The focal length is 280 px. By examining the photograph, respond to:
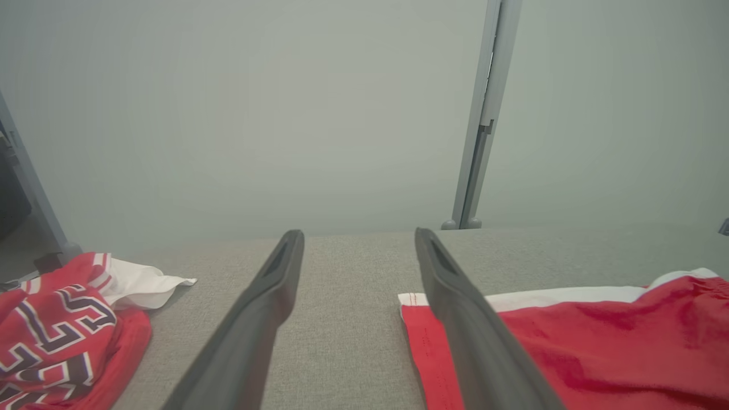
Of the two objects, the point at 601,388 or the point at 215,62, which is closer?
the point at 601,388

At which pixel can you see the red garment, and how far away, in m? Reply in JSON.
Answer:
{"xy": [597, 341], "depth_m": 0.218}

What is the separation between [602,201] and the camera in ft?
2.586

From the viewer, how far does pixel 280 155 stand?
24.58 inches

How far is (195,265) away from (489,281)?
37.3 centimetres

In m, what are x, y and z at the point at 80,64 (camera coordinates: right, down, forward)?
(-0.530, -0.288, 0.492)

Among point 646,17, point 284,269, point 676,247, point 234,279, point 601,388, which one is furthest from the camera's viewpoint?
point 646,17

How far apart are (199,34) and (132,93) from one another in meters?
0.178

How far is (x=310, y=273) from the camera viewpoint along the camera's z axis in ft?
1.118

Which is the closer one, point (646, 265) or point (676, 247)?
point (646, 265)

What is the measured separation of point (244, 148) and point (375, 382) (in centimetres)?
55.2

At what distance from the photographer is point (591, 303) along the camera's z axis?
0.242 m

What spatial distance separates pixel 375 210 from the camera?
2.359ft

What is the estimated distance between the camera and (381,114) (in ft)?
2.018

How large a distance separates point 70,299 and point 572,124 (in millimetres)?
932

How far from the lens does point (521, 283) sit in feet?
1.044

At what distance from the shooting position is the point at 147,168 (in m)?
0.595

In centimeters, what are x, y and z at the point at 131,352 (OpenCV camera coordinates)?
(-19.1, 11.1, 22.2)
